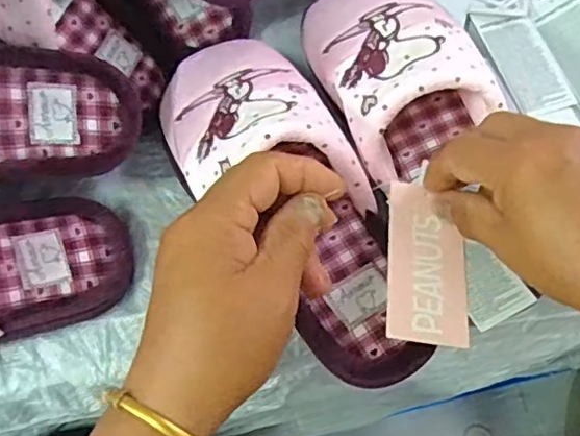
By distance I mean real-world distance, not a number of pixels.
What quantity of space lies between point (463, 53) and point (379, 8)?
6.9cm

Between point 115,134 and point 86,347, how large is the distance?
0.413 feet

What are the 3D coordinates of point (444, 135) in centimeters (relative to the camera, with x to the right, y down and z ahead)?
(9.6, -5.2, 38.6)

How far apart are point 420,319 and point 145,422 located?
152 mm

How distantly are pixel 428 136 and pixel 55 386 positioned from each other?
0.27m

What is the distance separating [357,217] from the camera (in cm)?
36.9

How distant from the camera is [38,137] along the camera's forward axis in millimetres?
359

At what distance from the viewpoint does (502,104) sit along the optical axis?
0.35 metres

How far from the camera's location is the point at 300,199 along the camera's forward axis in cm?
29.5

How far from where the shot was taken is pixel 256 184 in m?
0.28

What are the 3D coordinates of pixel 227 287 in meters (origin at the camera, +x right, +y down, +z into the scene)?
(-0.025, 0.028, 0.252)

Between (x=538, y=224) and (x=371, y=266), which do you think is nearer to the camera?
(x=538, y=224)

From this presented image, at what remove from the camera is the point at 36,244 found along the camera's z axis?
0.37 meters

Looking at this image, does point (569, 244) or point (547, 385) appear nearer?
point (569, 244)

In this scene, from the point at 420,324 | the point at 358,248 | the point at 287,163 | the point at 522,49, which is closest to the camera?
the point at 287,163

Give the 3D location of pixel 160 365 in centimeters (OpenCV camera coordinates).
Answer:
(-5.1, 5.8, 24.9)

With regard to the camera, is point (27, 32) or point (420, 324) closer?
point (420, 324)

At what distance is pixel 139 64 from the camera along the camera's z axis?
1.407 ft

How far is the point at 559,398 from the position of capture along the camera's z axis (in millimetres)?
834

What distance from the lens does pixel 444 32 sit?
367mm

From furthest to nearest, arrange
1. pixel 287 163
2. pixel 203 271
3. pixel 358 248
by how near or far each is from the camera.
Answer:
pixel 358 248, pixel 287 163, pixel 203 271

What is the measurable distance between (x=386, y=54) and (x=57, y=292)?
0.771ft

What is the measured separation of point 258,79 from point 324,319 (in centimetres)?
14.8
